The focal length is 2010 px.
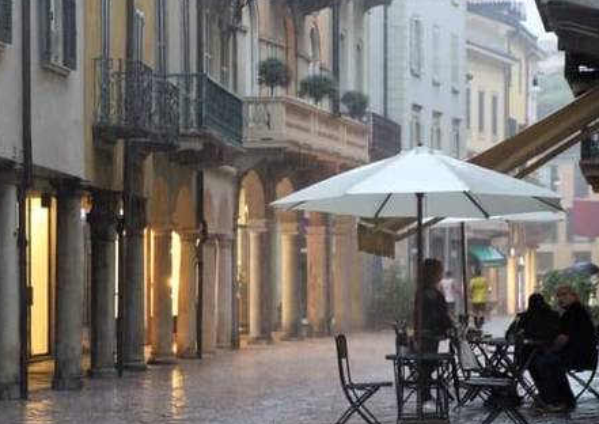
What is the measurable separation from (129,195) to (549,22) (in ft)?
32.9

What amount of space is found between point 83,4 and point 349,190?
10.1m

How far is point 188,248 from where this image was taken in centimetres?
3582

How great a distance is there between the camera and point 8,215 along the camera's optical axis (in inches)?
938

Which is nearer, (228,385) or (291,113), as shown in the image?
(228,385)

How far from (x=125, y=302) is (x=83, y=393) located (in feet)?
17.6

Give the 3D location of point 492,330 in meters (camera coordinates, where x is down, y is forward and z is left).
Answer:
(3.15, 53.14, -5.11)

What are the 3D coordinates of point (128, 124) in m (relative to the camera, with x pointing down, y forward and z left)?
(-1.22, 27.92, 2.38)

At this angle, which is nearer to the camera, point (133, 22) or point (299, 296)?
point (133, 22)

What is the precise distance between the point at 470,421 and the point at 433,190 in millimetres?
2935

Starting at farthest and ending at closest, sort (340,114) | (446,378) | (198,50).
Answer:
(340,114), (198,50), (446,378)

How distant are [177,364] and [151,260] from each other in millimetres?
3515

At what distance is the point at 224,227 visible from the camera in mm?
39299

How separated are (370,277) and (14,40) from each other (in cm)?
2969

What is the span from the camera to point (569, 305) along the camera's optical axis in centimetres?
2080

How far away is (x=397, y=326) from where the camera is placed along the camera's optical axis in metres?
20.0

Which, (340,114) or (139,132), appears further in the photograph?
(340,114)

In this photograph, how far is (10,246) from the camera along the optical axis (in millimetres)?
23725

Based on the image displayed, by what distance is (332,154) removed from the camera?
4485 cm

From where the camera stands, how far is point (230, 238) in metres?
39.5

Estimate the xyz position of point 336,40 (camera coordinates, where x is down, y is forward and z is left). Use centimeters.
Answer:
(-412, 4821, -88)

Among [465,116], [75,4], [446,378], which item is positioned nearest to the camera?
[446,378]

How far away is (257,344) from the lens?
1646 inches
